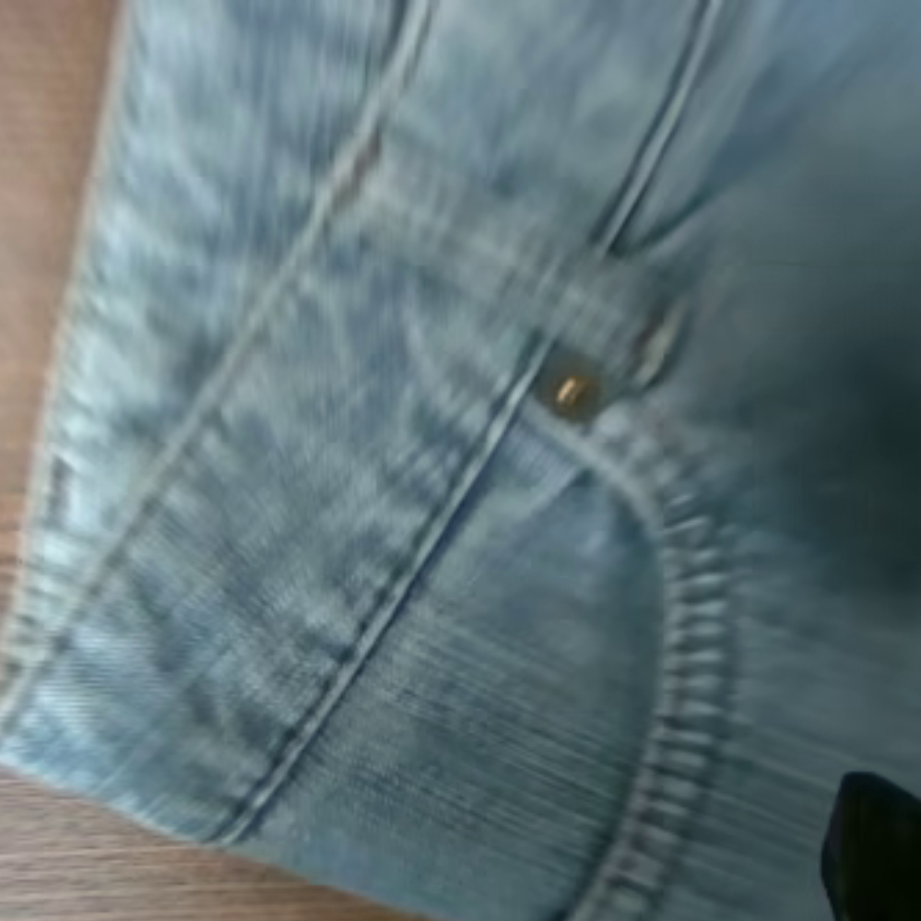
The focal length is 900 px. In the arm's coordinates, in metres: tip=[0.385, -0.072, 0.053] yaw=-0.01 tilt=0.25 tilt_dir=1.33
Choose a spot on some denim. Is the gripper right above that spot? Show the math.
Denim: pixel (474, 640)
Going straight down, the gripper lands at: (372, 621)
Error right in the picture ≈ 0.018 m
Error up in the picture ≈ -0.004 m
Picture right, in the arm's axes = (cos(yaw), sin(yaw)) = (cos(-0.01), sin(-0.01)) = (1.000, -0.010)
Picture up, in the arm's axes = (-sin(yaw), cos(yaw)) = (0.010, 1.000)
Move = error right × picture right + error up × picture up = 0.018 × (1.000, -0.010) + (-0.004) × (0.010, 1.000) = (0.018, -0.004) m
Goal = tip + move = (0.385, -0.072) + (0.018, -0.004) = (0.403, -0.076) m
Length of the move = √(0.018² + (-0.004)²) = 0.018 m
Lined up (within 0.02 m)? 0.018 < 0.02, so yes
